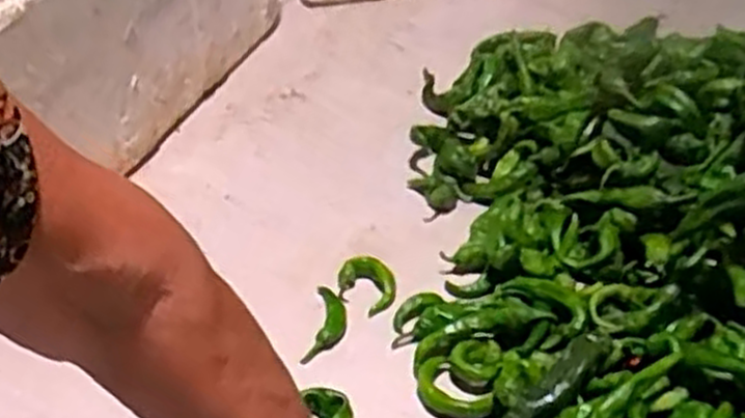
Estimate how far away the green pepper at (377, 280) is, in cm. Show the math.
Edge pixels: (342, 265), (394, 302)
True size ≈ 6.1 cm
Apparent size = √((394 − 342)² + (302 − 265)²) = 64 px
Focal length ≈ 820 px
Depth = focal length × true size / apparent size = 820 × 6.1 / 64 = 78.2 cm
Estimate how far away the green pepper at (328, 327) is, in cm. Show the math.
Edge pixels: (327, 286), (308, 364)
True size ≈ 7.3 cm
Apparent size = √((327 − 308)² + (364 − 286)²) = 80 px
Depth = focal length × true size / apparent size = 820 × 7.3 / 80 = 74.8 cm
